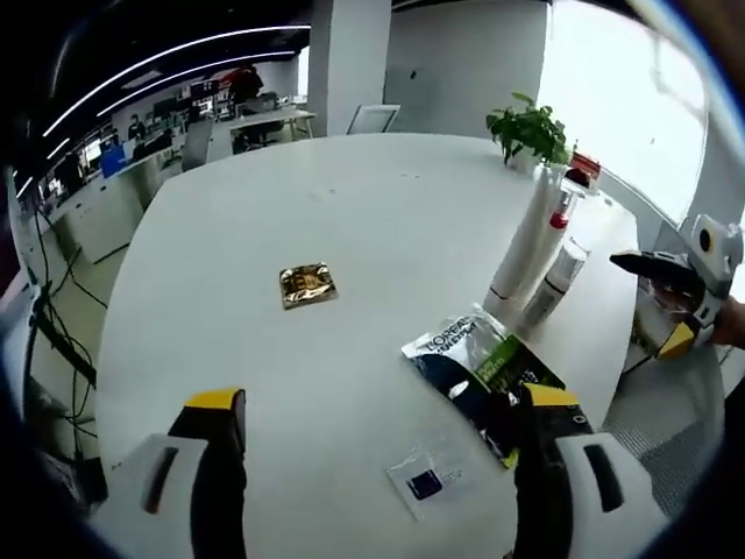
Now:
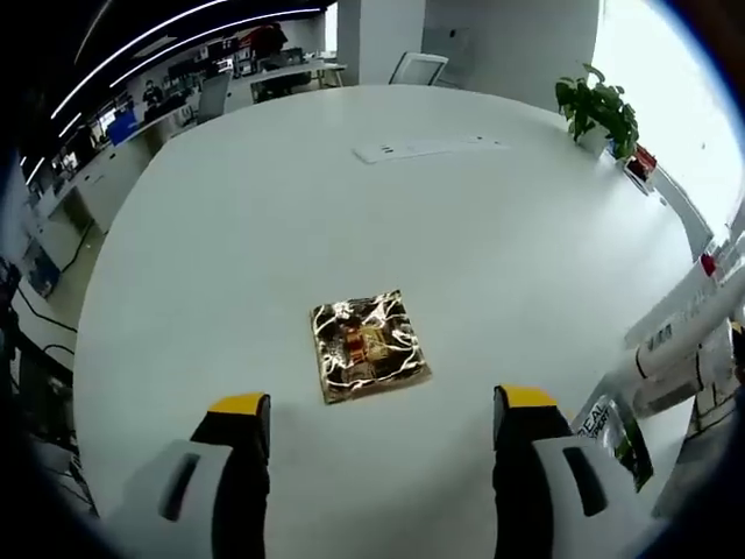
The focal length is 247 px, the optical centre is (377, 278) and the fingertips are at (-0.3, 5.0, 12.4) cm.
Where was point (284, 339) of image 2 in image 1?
[257, 296]
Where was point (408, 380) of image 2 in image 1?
[324, 295]
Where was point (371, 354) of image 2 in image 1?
[308, 287]
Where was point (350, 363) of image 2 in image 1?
[297, 292]
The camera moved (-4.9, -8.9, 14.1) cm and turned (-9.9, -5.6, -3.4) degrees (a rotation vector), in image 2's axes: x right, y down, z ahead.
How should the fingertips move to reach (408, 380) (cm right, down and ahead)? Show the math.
Match in image 1: (324, 295)
Lens distortion: small
With the camera's turn undone = (324, 295) rotated by (9.9, 5.6, 3.4) degrees = (349, 250)
Disparity in y = 250 − 380 = -130 px
Pixels from centre = 250 − 278 = -28 px
Depth = (focal length × move down − pixels from centre × move ahead) ÷ disparity = (247 × (-8.9) − (-28) × 14.1) ÷ (-130) = (-2198.3 − (-394.8)) ÷ (-130) = -1803.5 ÷ (-130) = 13.9 cm
Right of the camera ≈ 1.8 cm
Down from the camera ≈ 6.1 cm
From the fingertips = (right, down, depth) − fingertips = (1.8, 6.1, 13.9) − (-0.3, 5.0, 12.4) = (2.1, 1.1, 1.5) cm
Between the fingers? maybe
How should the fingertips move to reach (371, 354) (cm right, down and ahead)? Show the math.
Match in image 1: (308, 287)
Lens distortion: small
With the camera's turn undone = (308, 287) rotated by (9.9, 5.6, 3.4) degrees = (334, 241)
Disparity in y = 241 − 354 = -113 px
Pixels from centre = 241 − 278 = -37 px
Depth = (focal length × move down − pixels from centre × move ahead) ÷ disparity = (247 × (-8.9) − (-37) × 14.1) ÷ (-113) = (-2198.3 − (-521.7)) ÷ (-113) = -1676.6 ÷ (-113) = 14.8 cm
Right of the camera ≈ -0.4 cm
Down from the camera ≈ 4.8 cm
From the fingertips = (right, down, depth) − fingertips = (-0.4, 4.8, 14.8) − (-0.3, 5.0, 12.4) = (-0.1, -0.2, 2.4) cm
Between the fingers? no
